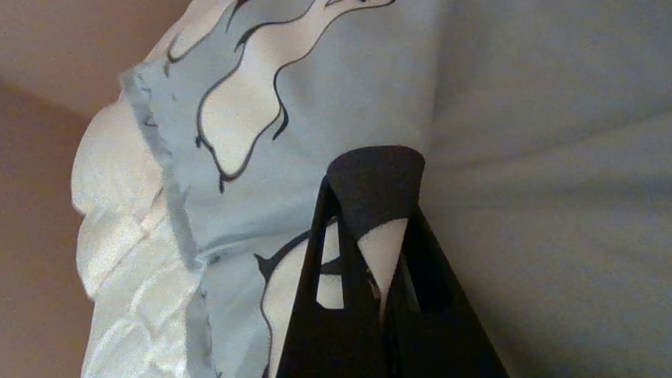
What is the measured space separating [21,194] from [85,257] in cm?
116.3

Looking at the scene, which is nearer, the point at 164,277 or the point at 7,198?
the point at 164,277

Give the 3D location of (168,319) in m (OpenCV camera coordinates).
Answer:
(-0.427, 0.332, 1.102)

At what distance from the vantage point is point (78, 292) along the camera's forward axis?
7.362 feet

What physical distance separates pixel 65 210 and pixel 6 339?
70.9cm

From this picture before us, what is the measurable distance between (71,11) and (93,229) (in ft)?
4.12

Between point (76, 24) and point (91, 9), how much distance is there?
0.13 m

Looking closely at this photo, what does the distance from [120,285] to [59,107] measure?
1734mm

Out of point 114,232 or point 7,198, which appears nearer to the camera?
point 114,232

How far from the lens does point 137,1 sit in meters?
2.14

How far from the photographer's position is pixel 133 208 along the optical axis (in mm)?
1236

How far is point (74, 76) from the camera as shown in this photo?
8.002 ft

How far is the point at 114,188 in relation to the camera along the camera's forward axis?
4.122ft

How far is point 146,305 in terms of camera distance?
1221 mm

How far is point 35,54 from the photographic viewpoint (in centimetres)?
229.3

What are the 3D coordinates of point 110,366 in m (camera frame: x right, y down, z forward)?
(-0.657, 0.515, 1.251)

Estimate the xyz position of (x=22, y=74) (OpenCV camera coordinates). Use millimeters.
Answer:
(-1718, -623, 2379)

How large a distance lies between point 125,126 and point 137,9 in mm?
1179

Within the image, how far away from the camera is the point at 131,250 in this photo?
139.1 centimetres

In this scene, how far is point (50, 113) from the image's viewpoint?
2.56 m
